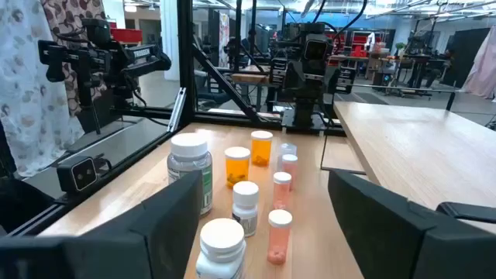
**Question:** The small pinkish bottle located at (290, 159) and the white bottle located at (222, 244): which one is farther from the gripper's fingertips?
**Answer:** small pinkish bottle

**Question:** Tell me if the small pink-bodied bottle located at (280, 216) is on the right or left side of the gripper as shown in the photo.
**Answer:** right

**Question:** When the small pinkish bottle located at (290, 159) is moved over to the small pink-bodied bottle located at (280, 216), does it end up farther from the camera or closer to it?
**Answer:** closer

